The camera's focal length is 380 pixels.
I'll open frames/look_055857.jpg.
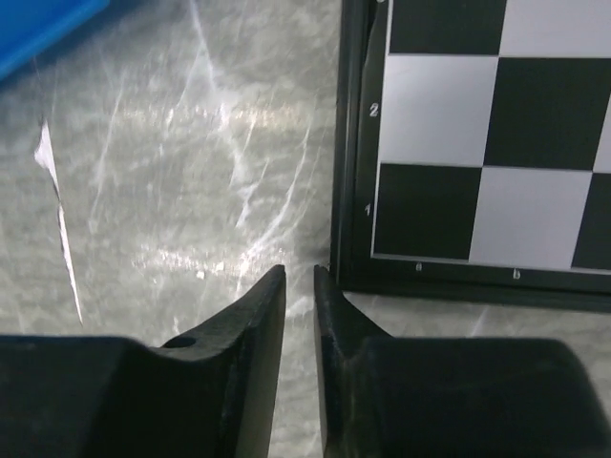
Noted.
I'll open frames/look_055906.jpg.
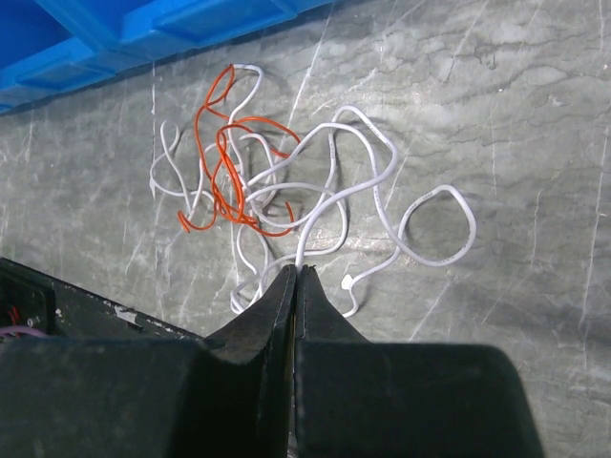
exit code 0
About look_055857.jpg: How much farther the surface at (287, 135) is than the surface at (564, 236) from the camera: 0.023 m.
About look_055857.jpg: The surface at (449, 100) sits 0.126 m from the camera.
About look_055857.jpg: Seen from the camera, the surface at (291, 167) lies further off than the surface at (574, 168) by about 0.032 m.
